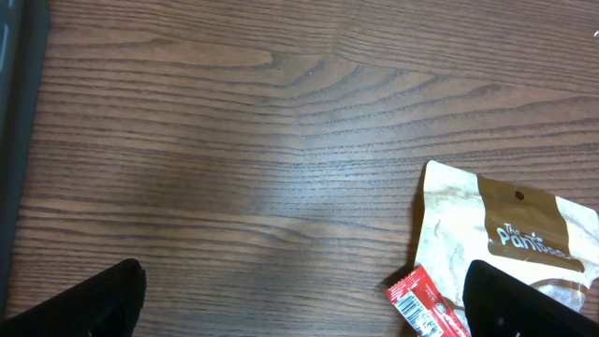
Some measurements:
I need to center on the red packet. Shift left or right?
=> right
Check the wrist cam and decide if the hand goes up or down to aim at the red packet.
=> down
How far ahead, along the approach direction, is the red packet from the gripper fingers? Give it in cm. No need to be exact. Say it as you would aloud.
=> eight centimetres
